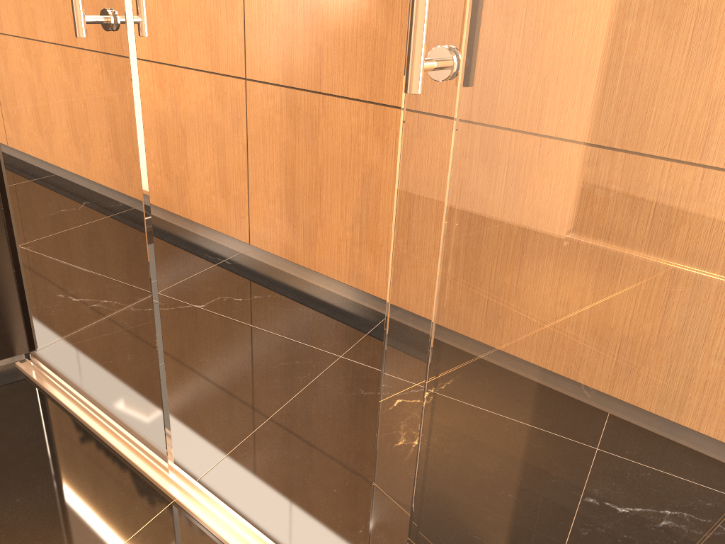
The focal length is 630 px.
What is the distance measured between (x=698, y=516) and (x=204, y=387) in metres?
1.79

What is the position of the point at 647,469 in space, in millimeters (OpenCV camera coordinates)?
(374, 260, 824)

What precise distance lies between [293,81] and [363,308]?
3.47ft

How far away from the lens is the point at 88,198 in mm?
1674

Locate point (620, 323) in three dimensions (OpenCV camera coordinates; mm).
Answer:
(325, 65, 790)

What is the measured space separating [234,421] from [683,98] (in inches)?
69.6

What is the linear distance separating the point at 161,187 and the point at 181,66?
0.75 meters

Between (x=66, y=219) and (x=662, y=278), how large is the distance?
5.28 ft

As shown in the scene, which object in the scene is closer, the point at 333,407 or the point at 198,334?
the point at 333,407

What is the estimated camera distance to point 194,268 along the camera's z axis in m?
3.20

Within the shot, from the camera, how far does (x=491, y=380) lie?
946 mm

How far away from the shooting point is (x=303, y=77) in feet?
8.83

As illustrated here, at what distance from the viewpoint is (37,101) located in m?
1.70

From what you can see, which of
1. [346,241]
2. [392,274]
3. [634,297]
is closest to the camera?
[634,297]

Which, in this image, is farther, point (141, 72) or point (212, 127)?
point (141, 72)

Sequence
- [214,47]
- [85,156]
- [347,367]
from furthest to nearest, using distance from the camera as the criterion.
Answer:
1. [214,47]
2. [347,367]
3. [85,156]

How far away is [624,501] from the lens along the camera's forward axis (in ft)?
2.82

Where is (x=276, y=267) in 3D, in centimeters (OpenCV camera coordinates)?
(-45, -2, 326)

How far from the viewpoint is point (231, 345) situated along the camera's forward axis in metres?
2.55

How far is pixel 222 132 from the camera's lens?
315 cm

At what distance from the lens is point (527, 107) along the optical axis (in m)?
0.79

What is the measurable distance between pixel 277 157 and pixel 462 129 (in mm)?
2179

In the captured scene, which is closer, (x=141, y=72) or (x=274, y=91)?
(x=274, y=91)
